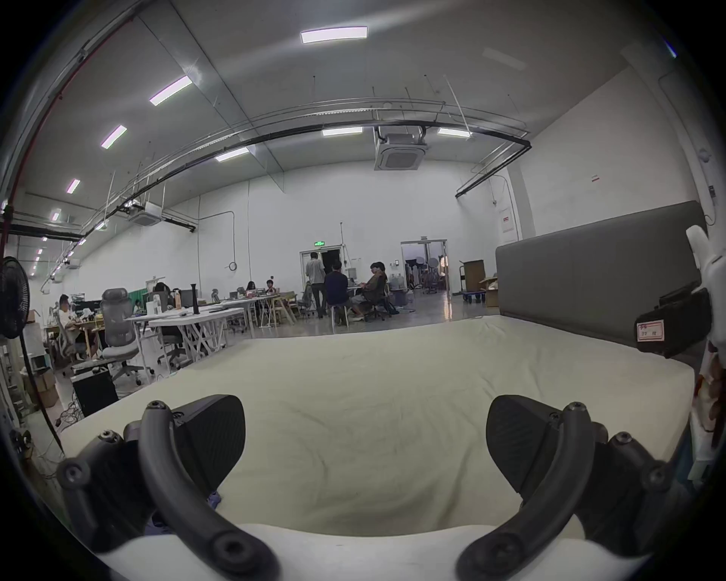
more distant of the ceiling air-conditioning cassette located at (400, 152) / the spot at (289, 173): The spot at (289, 173).
depth offset the spot at (273, 278) relative to the spot at (241, 118): 11.4 ft.
the spot at (302, 217) depth: 22.9 ft.
depth to the spot at (293, 238): 23.0 ft.
